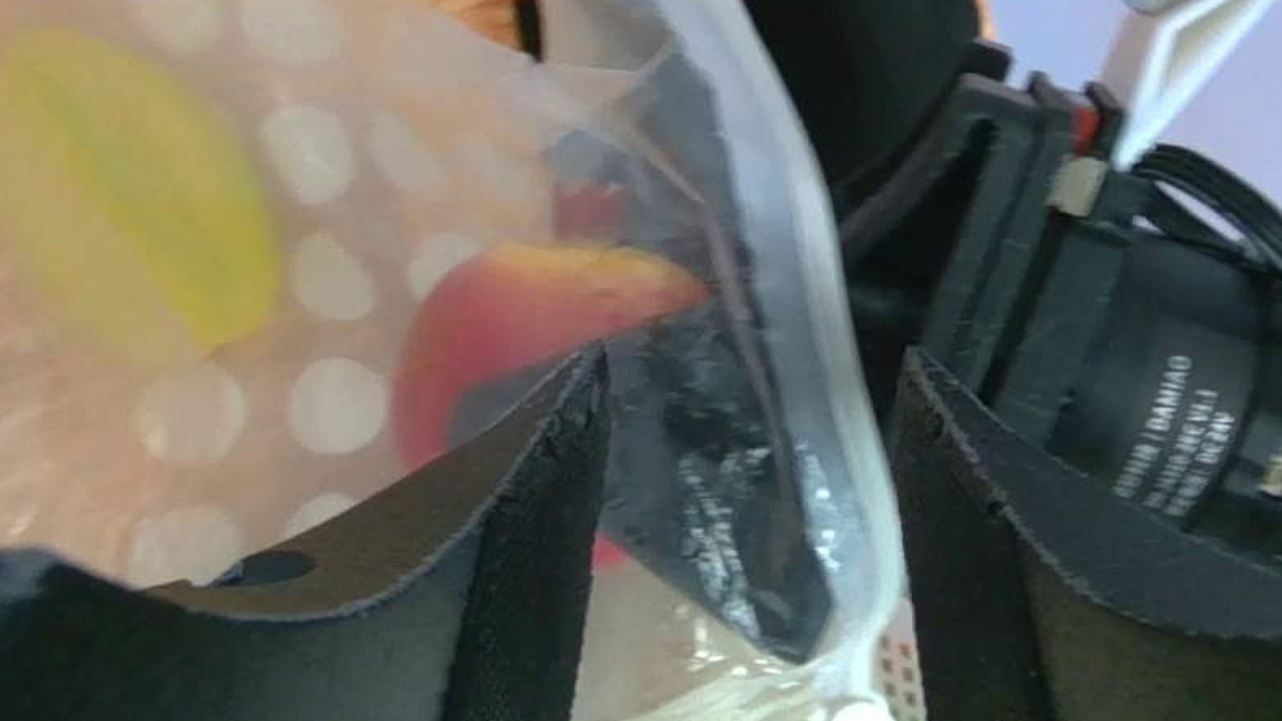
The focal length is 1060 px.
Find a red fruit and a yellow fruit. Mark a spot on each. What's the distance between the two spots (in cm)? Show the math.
Red fruit: pixel (510, 336), depth: about 20.1 cm
Yellow fruit: pixel (132, 189), depth: about 31.1 cm
Gap across the image: about 14.3 cm
Depth gap = 31.1 - 20.1 = 11.0 cm
Straight-line distance = sqrt(gap across the image^2 + depth gap^2) = sqrt(14.3^2 + 11.0^2) = 18.0 cm
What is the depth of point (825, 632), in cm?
17.1
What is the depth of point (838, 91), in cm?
40.5
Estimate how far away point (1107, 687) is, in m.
0.06
